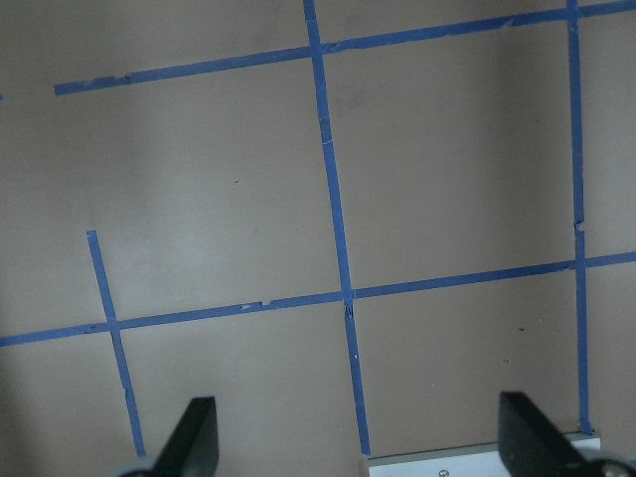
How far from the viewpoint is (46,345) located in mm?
486

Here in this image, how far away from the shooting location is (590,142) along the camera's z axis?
0.445 meters

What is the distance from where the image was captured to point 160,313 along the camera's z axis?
480mm

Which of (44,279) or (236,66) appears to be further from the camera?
(44,279)

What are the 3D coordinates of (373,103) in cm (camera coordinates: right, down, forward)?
(5.0, -12.8, 43.8)

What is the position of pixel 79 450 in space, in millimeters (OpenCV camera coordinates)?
(-267, 236, 511)

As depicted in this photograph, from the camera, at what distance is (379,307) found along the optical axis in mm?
478

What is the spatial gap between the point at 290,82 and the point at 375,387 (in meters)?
0.324

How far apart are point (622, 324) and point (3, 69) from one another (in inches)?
26.19

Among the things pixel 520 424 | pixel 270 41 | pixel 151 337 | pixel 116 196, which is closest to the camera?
pixel 520 424

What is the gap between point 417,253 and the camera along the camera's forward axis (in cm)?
46.7

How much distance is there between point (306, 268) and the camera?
47.0 cm

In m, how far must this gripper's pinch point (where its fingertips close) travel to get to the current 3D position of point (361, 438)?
0.386

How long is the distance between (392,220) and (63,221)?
328mm

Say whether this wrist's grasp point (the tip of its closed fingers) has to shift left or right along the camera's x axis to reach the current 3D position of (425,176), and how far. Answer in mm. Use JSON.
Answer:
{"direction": "right", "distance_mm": 91}

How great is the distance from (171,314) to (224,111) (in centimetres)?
21.3

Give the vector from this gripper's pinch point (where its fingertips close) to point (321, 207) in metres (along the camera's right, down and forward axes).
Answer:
(-0.010, -0.089, 0.298)

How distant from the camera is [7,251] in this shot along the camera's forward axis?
0.466 meters

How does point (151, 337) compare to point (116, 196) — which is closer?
point (116, 196)

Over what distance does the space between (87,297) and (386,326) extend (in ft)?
1.016

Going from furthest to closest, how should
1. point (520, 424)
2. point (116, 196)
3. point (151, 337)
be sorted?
1. point (151, 337)
2. point (116, 196)
3. point (520, 424)

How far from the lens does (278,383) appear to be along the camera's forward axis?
496mm

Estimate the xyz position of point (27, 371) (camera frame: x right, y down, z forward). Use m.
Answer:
(-0.313, 0.142, 0.492)

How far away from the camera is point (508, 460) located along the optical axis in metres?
0.138

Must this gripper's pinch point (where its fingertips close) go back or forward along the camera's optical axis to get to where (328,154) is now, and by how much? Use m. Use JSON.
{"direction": "forward", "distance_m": 0.288}

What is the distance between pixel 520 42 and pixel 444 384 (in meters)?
0.349

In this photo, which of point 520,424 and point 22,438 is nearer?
point 520,424
